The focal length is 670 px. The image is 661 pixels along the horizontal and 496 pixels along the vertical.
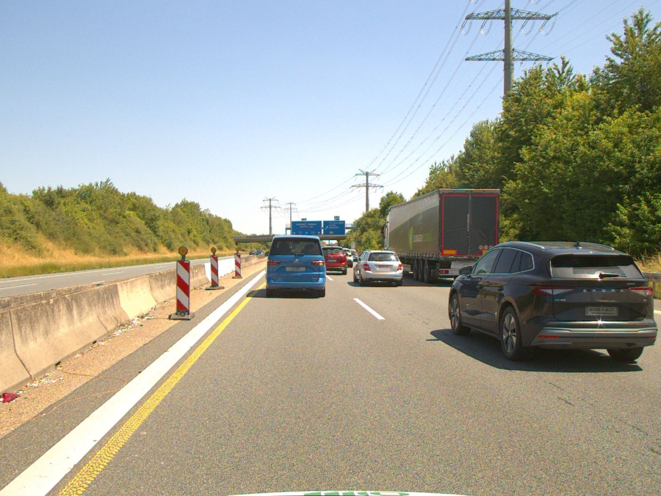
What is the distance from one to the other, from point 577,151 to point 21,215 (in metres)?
53.5

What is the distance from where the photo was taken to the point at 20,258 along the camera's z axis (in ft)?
199

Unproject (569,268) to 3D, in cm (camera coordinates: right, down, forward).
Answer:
(305, 26, 855)

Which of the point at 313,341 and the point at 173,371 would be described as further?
the point at 313,341

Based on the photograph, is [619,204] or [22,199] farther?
[22,199]

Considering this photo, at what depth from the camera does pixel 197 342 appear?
417 inches

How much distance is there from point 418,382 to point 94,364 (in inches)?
165

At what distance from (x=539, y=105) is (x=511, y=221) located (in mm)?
12351

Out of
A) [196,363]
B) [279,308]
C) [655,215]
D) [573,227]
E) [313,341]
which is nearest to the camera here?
[196,363]

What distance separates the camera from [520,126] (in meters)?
54.3

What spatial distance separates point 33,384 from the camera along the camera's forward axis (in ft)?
24.0

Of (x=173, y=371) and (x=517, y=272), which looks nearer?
(x=173, y=371)

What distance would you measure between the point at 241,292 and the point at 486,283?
510 inches

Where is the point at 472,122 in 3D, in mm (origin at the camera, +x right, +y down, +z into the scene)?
(16399, -13726, 77116)

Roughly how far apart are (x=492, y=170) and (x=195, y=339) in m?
59.0

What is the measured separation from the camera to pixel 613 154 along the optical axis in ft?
110

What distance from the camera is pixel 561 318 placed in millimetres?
8399

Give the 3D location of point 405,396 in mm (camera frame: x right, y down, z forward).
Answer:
(786, 1473, 6989)

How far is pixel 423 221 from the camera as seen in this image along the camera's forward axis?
1262 inches

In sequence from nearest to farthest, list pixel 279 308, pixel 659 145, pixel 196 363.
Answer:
pixel 196 363, pixel 279 308, pixel 659 145

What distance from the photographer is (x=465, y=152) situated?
76.5 meters

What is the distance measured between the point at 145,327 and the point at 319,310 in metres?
4.79

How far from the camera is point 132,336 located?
444 inches
